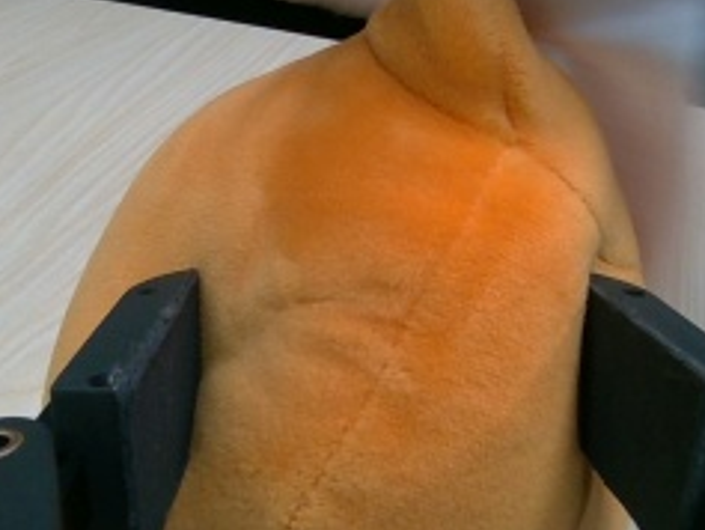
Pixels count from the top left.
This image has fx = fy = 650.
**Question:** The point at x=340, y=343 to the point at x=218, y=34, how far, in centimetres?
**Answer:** About 41cm.

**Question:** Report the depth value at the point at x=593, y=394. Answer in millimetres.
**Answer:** About 90mm.

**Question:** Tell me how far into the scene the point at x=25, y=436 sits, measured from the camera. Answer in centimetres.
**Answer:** About 6cm.

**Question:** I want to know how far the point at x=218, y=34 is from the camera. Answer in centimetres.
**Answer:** About 44cm.

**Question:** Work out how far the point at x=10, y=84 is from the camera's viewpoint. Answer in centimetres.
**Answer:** About 36cm.

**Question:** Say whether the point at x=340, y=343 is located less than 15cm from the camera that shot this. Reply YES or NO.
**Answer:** YES.

